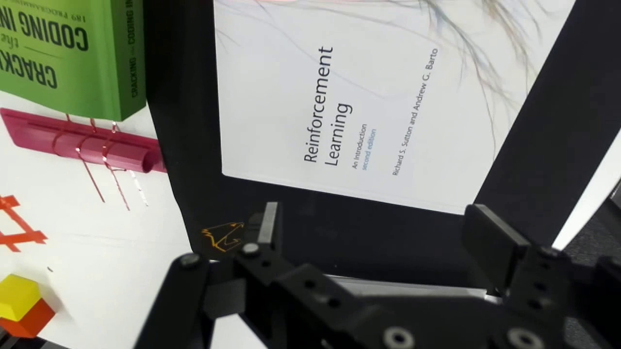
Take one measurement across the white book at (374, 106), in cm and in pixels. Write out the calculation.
Real span ~ 23.8 cm
Endpoints: (219, 106), (520, 106)
Apparent span = 520 - 219 = 301 px
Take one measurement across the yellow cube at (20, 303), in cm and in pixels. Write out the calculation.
Real span ~ 7.5 cm
Endpoints: (20, 277), (20, 320)
Apparent span = 320 - 277 = 43 px
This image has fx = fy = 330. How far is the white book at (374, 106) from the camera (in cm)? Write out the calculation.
Depth = focal length * real span / apparent span = 330 * 23.8 / 301 = 26.1 cm
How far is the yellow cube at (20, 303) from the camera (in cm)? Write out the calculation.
Depth = focal length * real span / apparent span = 330 * 7.5 / 43 = 57.6 cm
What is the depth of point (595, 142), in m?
0.29
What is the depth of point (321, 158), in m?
0.30
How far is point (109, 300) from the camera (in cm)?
58.3
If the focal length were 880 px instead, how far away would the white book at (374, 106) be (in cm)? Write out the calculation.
Depth = focal length * real span / apparent span = 880 * 23.8 / 301 = 69.6 cm
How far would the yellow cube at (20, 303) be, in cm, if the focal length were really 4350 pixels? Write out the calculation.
Depth = focal length * real span / apparent span = 4350 * 7.5 / 43 = 758.7 cm
